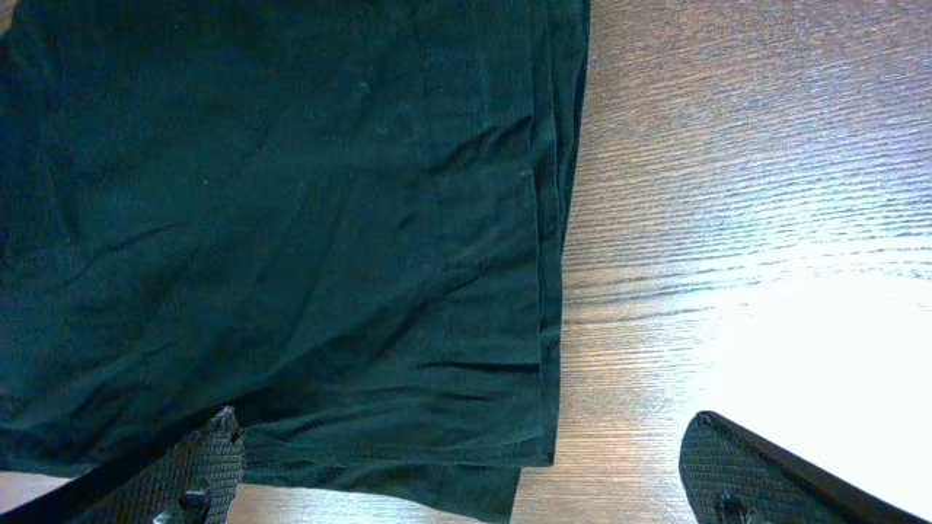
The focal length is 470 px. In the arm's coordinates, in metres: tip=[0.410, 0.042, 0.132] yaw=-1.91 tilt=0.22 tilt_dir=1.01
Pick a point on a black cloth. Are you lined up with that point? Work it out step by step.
Black cloth: pixel (286, 162)
Where the gripper would land: (529, 225)
Gap right in the image ≈ -0.125 m
Gap up in the image ≈ 0.025 m
Image right, in the arm's axes = (cos(yaw), sin(yaw)) = (cos(-1.91), sin(-1.91)) = (-0.333, -0.943)
Image up, in the arm's axes = (-sin(yaw), cos(yaw)) = (0.943, -0.333)
Move = gap right × image right + gap up × image up = -0.125 × (-0.333, -0.943) + 0.025 × (0.943, -0.333) = (0.065, 0.110) m
Goal = tip + move = (0.410, 0.042) + (0.065, 0.110) = (0.475, 0.152) m
Length of the move = √(0.065² + 0.110²) = 0.128 m
Lined up (within 0.02 m)? 0.128 ≥ 0.02, so no
